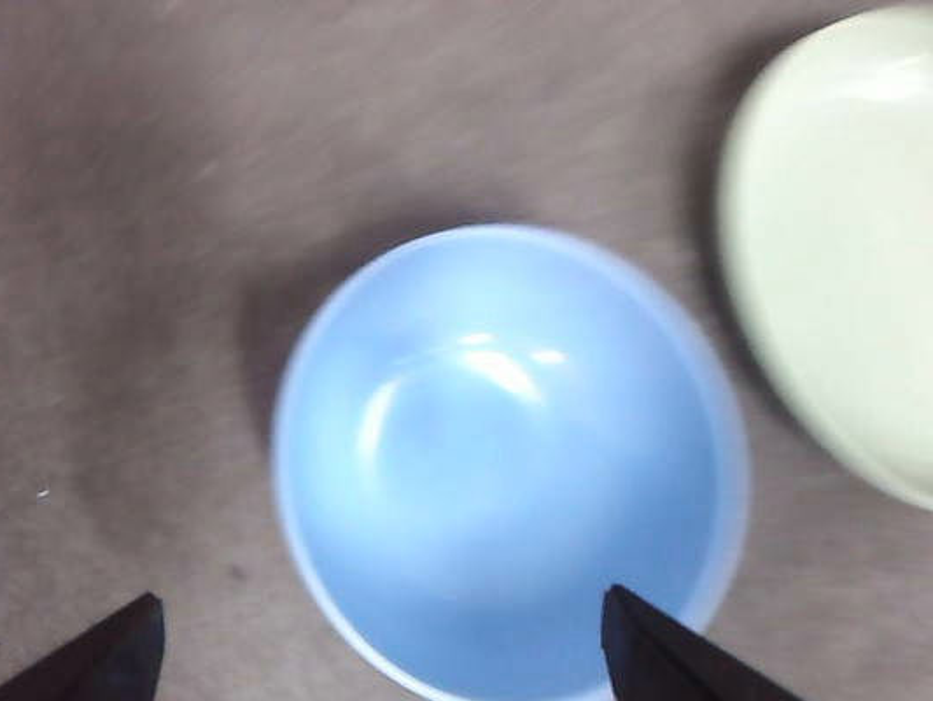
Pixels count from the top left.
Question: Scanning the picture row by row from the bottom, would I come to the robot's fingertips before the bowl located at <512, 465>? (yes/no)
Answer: Yes.

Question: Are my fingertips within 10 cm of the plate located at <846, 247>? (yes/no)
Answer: No.

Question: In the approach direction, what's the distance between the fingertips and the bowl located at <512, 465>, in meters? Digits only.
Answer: 0.14

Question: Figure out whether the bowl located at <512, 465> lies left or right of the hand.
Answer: right

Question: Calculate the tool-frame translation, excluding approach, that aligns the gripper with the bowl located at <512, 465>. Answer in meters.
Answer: right: 0.04, then down: 0.04

